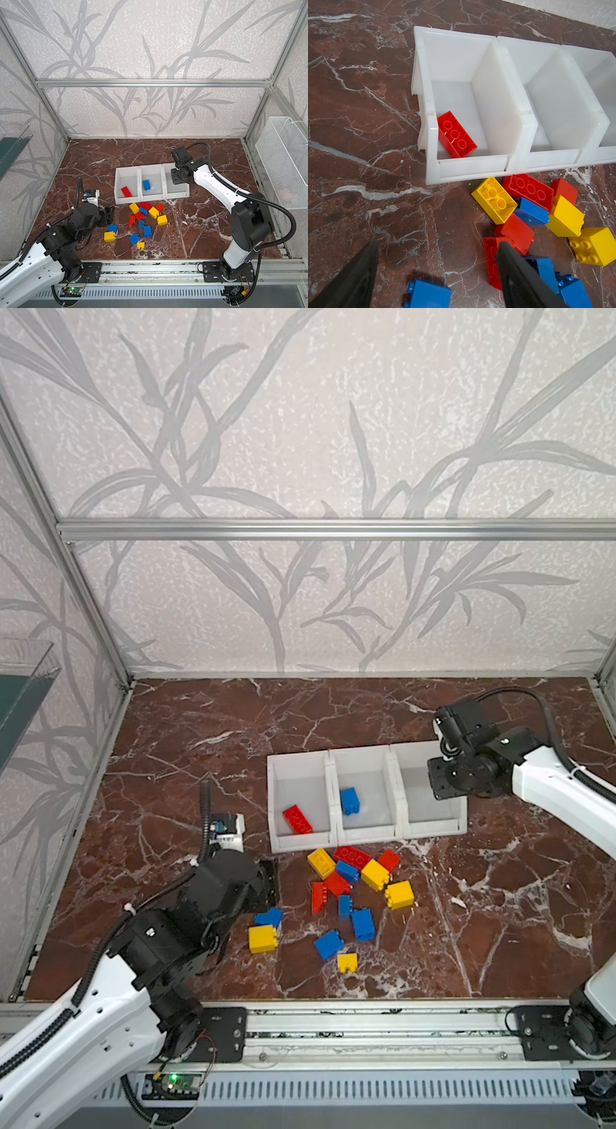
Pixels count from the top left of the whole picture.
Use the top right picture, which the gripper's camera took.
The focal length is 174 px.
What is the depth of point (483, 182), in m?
0.236
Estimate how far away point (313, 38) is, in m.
0.277
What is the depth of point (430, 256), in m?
0.199
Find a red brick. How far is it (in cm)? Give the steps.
Pixel: (457, 136)
Edge pixels: (442, 144), (463, 128)
Span in the image = sqrt((463 - 442)^2 + (144 - 128)^2) = 26 px
Real span: about 3.7 cm
Depth = focal length * real span / span in the image = 174 * 3.7 / 26 = 24.8 cm
